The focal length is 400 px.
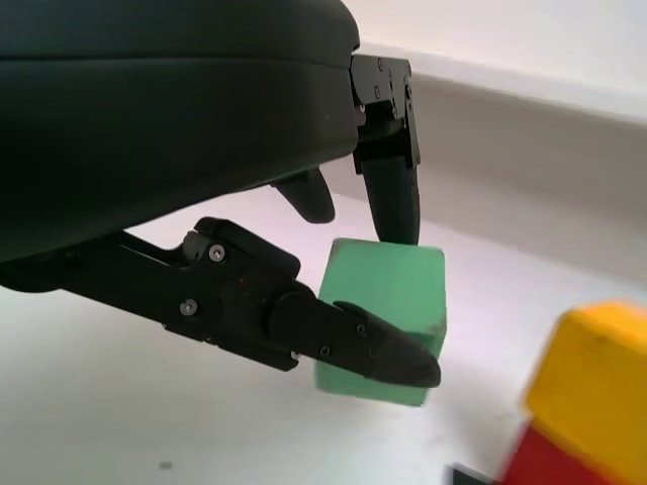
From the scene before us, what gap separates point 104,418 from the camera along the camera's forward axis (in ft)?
0.61

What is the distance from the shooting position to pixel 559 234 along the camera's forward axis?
537 mm

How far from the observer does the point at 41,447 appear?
0.17m

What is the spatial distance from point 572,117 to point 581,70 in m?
0.06

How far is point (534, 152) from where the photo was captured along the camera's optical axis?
0.52 meters

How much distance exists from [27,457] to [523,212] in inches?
22.42

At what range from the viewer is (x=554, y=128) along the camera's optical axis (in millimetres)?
503

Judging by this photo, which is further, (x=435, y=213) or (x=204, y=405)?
(x=435, y=213)

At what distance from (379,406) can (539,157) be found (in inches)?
17.61

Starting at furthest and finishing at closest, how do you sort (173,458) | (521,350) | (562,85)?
(562,85), (521,350), (173,458)

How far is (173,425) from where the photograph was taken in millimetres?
185

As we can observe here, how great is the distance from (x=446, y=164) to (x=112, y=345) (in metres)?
0.48

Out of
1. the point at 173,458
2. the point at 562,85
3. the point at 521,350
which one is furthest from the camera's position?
the point at 562,85

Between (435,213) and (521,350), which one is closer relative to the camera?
(521,350)

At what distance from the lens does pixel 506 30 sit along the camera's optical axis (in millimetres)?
498

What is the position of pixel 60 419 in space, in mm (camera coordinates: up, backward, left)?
(-84, -182, 121)

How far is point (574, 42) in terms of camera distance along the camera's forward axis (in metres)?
0.48

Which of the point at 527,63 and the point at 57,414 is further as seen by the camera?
the point at 527,63

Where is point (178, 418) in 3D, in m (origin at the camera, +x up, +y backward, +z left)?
(-0.086, -0.188, 0.069)

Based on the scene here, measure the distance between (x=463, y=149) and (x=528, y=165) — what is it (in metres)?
0.09

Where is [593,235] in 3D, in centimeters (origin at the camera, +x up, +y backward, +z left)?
(0.4, -52.2, -36.0)

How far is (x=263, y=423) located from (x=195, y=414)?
3.3cm

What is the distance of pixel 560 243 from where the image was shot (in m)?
0.54
